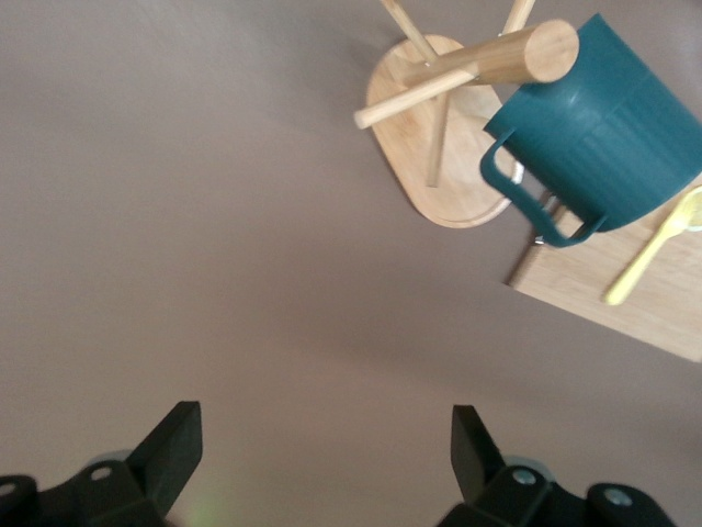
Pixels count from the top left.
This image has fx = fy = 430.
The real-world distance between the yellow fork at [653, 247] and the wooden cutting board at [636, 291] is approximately 2.5 inches.
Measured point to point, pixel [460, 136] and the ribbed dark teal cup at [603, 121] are 10.8 inches apart.
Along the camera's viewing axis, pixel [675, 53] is 18.3 inches out.
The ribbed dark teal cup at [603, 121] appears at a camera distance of 8.2 inches.
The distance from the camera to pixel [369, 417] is 24.3 inches.
